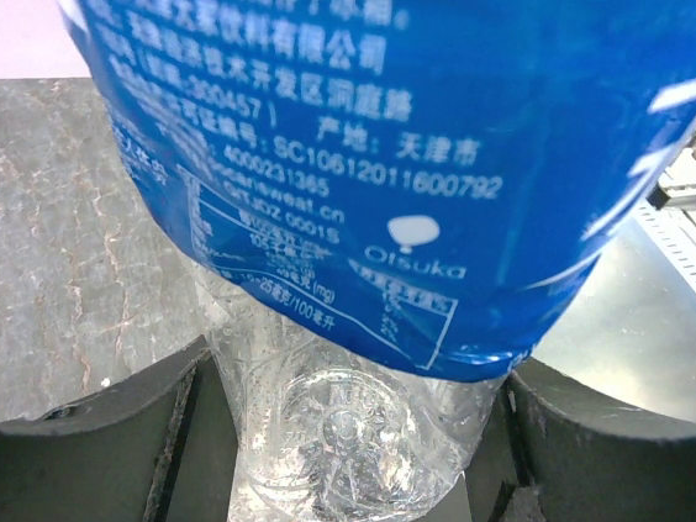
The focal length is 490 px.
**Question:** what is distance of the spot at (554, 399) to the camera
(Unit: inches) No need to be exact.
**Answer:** Approximately 3 inches

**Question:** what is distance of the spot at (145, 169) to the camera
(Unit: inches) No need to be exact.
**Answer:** Approximately 3 inches

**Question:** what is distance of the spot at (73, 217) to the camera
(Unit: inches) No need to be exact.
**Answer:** Approximately 20 inches

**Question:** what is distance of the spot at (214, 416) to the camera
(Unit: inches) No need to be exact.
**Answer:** Approximately 4 inches

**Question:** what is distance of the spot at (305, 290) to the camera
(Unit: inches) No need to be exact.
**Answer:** Approximately 3 inches

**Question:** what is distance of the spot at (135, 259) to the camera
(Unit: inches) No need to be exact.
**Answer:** Approximately 19 inches

